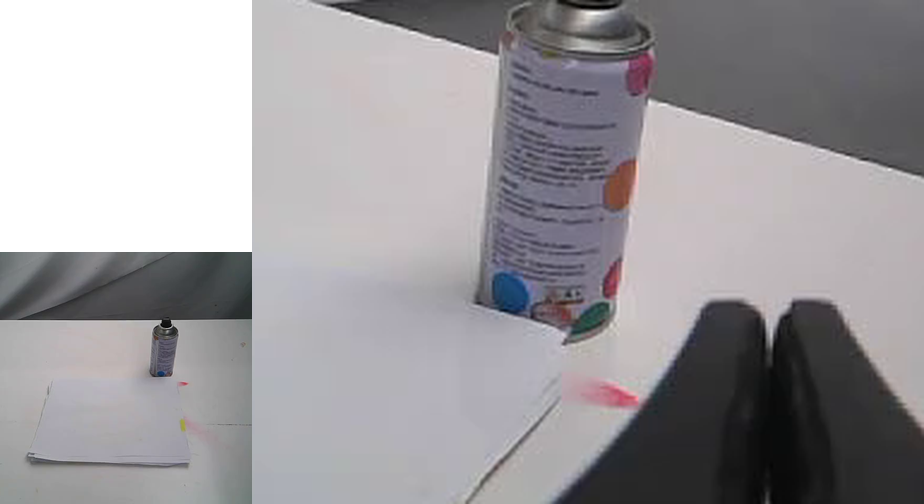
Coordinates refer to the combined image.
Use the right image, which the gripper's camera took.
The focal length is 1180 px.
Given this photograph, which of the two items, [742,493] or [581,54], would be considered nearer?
[742,493]

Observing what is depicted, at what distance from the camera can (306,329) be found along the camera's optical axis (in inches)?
19.53

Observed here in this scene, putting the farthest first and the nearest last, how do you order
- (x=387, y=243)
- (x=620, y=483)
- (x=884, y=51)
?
(x=884, y=51) > (x=387, y=243) > (x=620, y=483)

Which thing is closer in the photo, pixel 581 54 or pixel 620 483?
pixel 620 483

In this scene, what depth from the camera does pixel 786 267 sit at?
58.3 centimetres

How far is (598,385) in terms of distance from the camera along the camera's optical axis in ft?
1.590

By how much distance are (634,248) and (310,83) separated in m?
0.240

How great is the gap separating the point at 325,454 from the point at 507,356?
83mm

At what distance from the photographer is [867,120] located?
3.282 ft

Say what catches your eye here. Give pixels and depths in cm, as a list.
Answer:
- can [565, 174]: 46.4 cm

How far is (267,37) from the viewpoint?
2.487 feet

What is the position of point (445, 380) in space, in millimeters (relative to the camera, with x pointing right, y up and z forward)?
(-53, -48, 475)

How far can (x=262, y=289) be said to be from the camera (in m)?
0.519

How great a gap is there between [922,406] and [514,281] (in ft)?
0.584

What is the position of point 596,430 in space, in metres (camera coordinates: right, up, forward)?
(0.004, -0.067, 0.460)

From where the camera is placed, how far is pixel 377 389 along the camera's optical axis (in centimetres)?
46.7

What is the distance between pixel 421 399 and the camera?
1.521 ft

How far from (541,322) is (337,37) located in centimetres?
34.7
